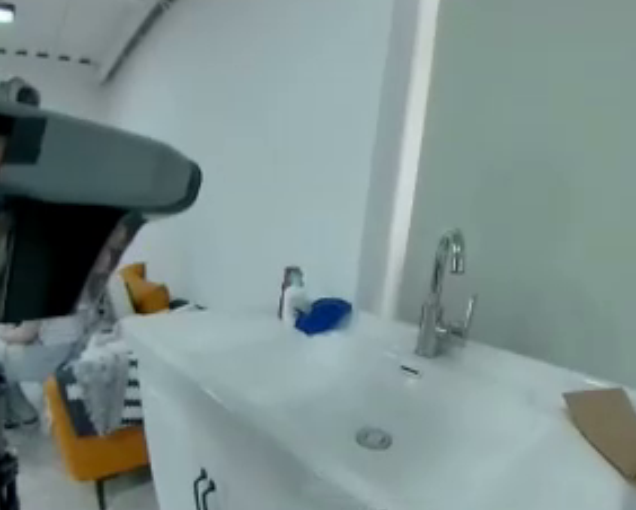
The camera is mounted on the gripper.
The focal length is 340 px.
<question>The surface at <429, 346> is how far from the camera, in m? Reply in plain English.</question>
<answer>The range from the camera to the surface at <429, 346> is 0.633m.</answer>
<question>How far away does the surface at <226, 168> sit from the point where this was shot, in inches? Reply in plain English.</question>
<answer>In camera coordinates, the surface at <226, 168> has a depth of 55.2in.</answer>
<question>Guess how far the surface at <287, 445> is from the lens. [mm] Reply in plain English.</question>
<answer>Measured from the camera, the surface at <287, 445> is 282mm away.</answer>
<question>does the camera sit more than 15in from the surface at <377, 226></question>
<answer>yes</answer>
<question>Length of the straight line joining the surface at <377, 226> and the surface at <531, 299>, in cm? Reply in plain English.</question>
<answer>A string stretched from the surface at <377, 226> to the surface at <531, 299> would measure 43.5cm.</answer>
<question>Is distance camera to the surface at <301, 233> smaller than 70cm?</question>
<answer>no</answer>
